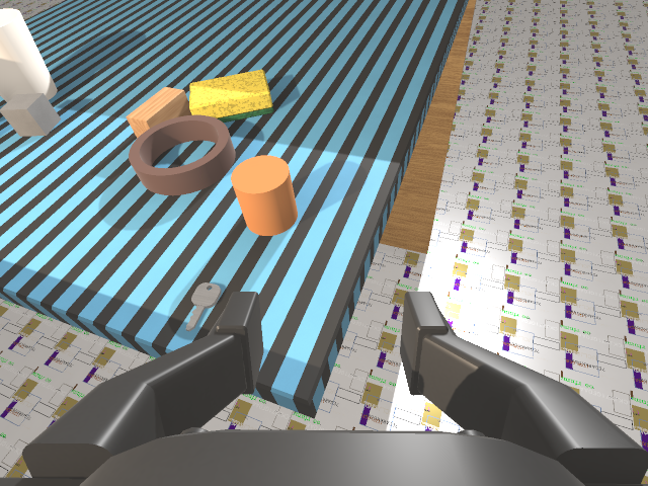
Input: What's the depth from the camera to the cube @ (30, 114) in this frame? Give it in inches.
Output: Around 16.7 in
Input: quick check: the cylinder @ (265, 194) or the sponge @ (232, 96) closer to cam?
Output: The cylinder
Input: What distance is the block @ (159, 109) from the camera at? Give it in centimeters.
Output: Around 39.6 cm
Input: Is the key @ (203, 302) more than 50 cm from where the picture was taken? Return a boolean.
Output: False
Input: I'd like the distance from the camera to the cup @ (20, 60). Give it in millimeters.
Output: Around 454 mm
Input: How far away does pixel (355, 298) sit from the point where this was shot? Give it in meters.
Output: Around 0.287 m
